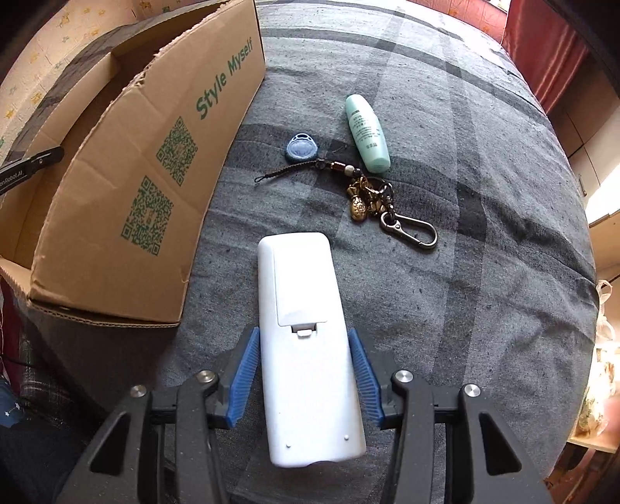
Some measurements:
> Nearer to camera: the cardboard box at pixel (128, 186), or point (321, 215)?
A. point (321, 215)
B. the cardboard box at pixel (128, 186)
B.
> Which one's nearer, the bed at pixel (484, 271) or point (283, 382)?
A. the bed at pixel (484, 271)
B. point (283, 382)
B.
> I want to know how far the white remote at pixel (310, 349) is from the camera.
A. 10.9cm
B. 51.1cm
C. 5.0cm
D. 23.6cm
A.
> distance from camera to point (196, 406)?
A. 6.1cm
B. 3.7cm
A.
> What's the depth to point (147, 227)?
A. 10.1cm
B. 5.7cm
A.
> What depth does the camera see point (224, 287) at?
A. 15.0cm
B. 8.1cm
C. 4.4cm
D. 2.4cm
A.
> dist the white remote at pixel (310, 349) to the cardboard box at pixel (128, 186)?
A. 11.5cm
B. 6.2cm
A.
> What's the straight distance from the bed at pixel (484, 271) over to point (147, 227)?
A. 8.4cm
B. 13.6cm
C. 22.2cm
C.
